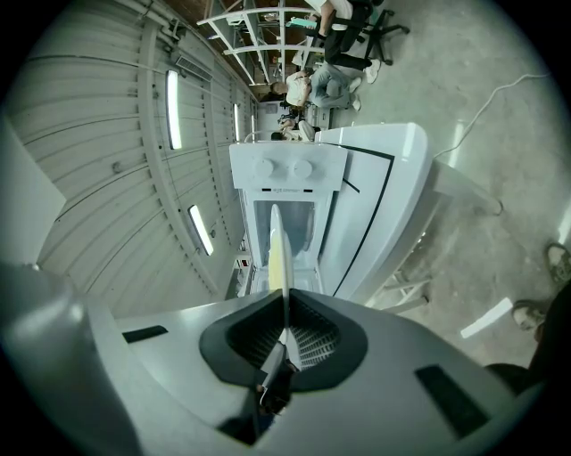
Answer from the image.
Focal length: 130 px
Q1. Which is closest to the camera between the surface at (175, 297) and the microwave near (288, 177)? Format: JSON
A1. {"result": "microwave near (288, 177)"}

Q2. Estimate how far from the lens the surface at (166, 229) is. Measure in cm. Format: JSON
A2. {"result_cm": 179.6}

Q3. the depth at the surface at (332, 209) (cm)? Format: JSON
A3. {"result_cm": 37.4}

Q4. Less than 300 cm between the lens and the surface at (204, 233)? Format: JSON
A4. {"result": true}

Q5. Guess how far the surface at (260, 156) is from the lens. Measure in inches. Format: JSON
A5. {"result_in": 9.2}

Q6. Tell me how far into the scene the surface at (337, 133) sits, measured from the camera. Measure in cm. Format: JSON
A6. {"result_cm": 30.4}

